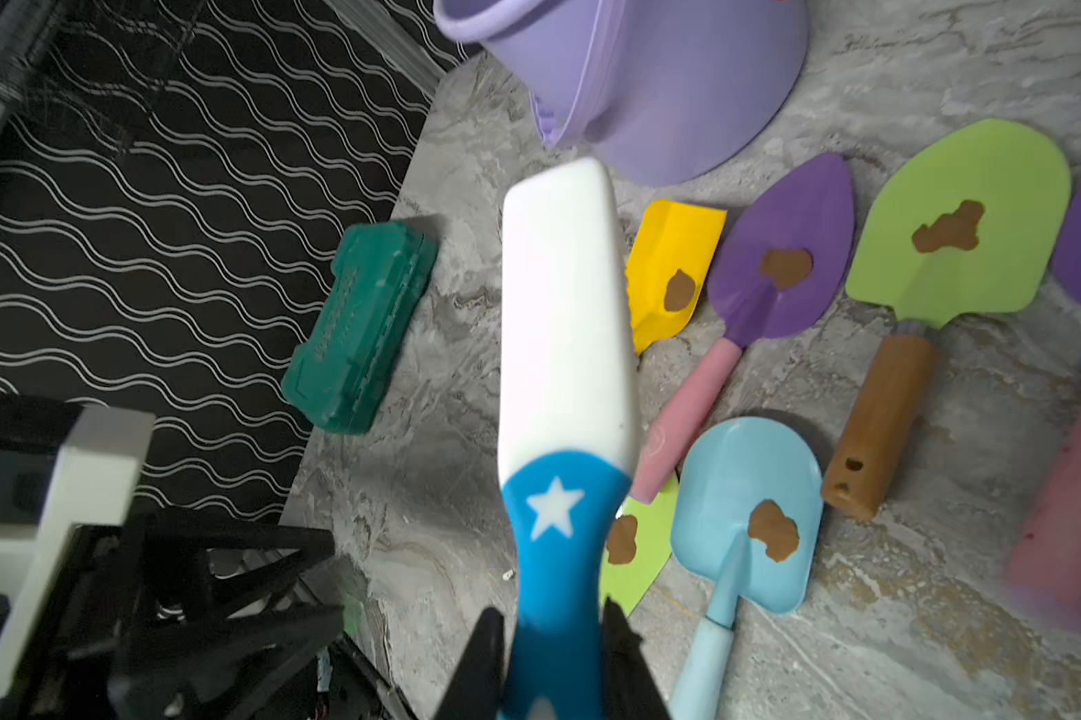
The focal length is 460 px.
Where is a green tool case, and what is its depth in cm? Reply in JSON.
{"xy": [336, 379], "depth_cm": 51.7}
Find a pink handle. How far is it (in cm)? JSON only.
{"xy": [684, 413], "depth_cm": 26.6}
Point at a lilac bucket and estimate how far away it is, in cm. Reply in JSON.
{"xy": [657, 59], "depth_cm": 25.0}
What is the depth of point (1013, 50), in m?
0.237
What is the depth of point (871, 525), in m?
0.214
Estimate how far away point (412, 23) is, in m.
0.723
